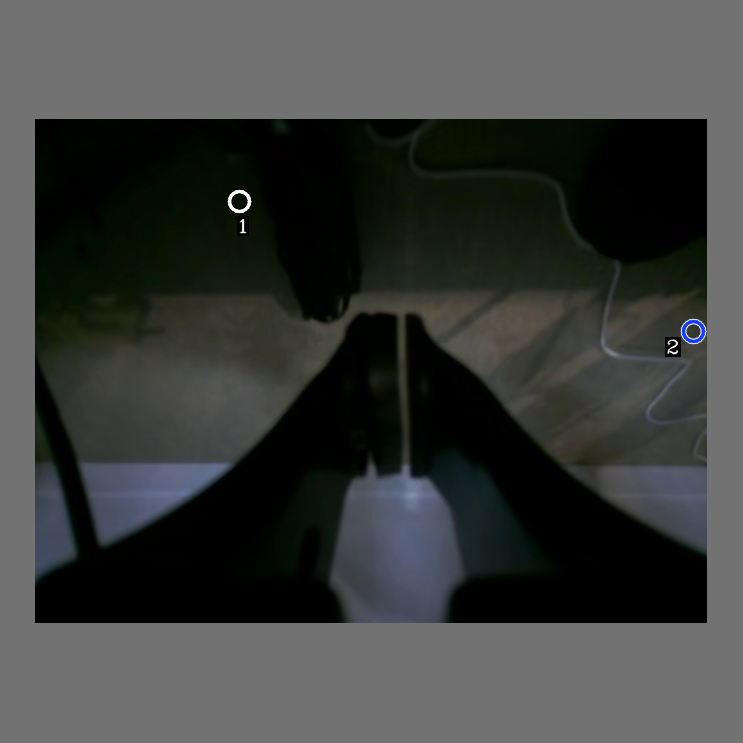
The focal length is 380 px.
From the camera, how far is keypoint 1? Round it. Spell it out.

fifty-nine centimetres

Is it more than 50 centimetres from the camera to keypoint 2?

yep

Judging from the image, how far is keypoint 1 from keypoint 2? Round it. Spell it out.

ninety-one centimetres

